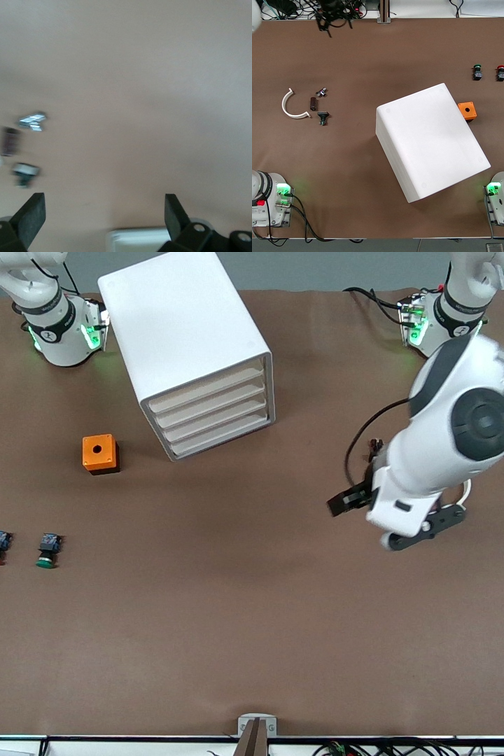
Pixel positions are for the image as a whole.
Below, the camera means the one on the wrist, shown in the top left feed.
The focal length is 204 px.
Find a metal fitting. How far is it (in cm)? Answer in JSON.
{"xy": [32, 121], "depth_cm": 44.2}
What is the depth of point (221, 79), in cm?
44.4
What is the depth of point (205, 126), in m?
0.480
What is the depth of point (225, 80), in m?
0.444
